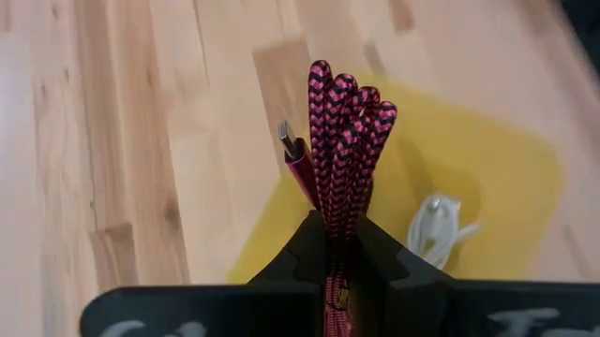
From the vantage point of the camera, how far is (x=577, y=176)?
0.21m

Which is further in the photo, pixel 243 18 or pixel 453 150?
pixel 243 18

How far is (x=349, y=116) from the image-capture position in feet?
0.27

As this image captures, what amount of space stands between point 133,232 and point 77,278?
2.52 inches

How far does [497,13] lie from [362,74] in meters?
0.12

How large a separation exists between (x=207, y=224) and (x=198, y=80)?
0.421 ft

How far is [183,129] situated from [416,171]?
0.647ft

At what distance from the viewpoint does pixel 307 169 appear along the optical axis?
0.10 meters

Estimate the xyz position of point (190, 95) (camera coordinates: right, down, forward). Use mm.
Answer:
(-100, -68, 270)

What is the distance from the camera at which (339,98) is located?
8.0 cm

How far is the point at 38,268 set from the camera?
0.27 metres

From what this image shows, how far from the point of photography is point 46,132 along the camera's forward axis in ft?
0.95

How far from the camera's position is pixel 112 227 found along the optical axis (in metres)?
0.26

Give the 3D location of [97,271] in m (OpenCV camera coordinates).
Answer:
(-0.176, 0.085, 0.257)

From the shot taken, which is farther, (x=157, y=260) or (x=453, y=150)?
(x=157, y=260)

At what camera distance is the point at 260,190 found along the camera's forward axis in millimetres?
245

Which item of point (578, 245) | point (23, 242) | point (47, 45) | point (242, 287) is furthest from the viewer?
point (47, 45)
